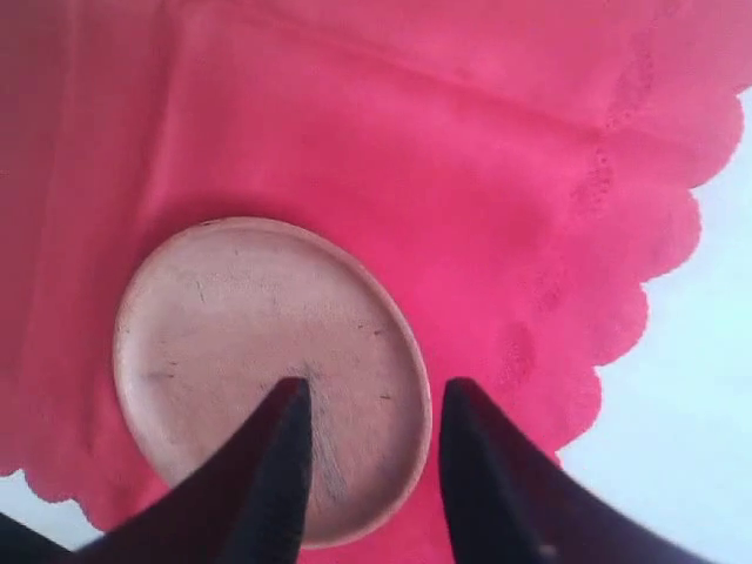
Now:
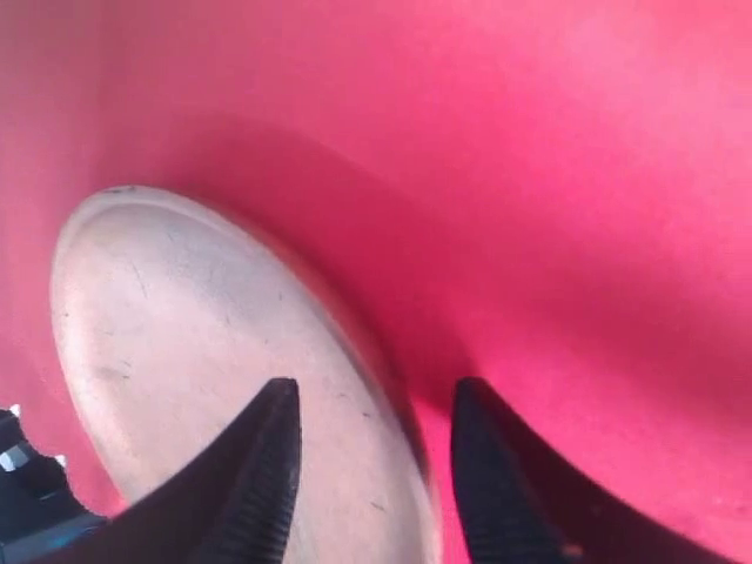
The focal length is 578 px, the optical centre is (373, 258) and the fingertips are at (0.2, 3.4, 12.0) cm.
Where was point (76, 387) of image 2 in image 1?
[126, 391]
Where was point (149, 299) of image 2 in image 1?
[206, 303]
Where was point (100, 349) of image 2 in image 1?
[150, 358]
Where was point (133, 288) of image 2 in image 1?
[192, 298]
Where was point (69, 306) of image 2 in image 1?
[132, 324]
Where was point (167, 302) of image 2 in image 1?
[222, 301]
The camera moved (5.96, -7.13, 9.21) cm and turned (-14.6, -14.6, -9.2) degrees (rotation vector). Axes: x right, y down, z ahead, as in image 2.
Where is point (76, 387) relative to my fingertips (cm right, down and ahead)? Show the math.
Match in image 1: (126, 391)
Lens distortion: small
Corrected for the turn = (126, 391) rotated by (14.6, 14.6, 9.2) degrees = (284, 211)
Parallax in x = 284 − 76 = 208 px
Pixels from centre = 284 − 373 = -89 px
Depth = (focal length × move right − pixels from centre × move ahead) / parallax = (578 × 5.96 − (-89) × 9.21) / 208 = (3444.88 − (-819.69)) / 208 = 4264.57 / 208 = 20.5 cm
Right of the camera ≈ -10.4 cm
Down from the camera ≈ 4.5 cm
From the fingertips = (right, down, depth) − fingertips = (-10.4, 4.5, 20.5) − (0.2, 3.4, 12.0) = (-10.6, 1.1, 8.5) cm
Would the fingertips close on that exact spot? no
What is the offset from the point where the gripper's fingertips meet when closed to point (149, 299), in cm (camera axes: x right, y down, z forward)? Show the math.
Match in image 1: (206, 303)
Lens distortion: small
Corrected for the turn = (206, 303) rotated by (14.6, 14.6, 9.2) degrees = (363, 140)
Parallax in x = 363 − 149 = 214 px
Pixels from centre = 363 − 373 = -10 px
Depth = (focal length × move right − pixels from centre × move ahead) / parallax = (578 × 5.96 − (-10) × 9.21) / 214 = (3444.88 − (-92.1)) / 214 = 3536.98 / 214 = 16.5 cm
Right of the camera = (x − centre x) × depth / focal length = (149 − 373) × 16.5 / 578 = -6.4 cm
Down from the camera = (y − centre y) × depth / focal length = (299 − 258) × 16.5 / 578 = 1.2 cm
From the fingertips = (right, down, depth) − fingertips = (-6.4, 1.2, 16.5) − (0.2, 3.4, 12.0) = (-6.6, -2.2, 4.5) cm
Would the fingertips close on that exact spot? no
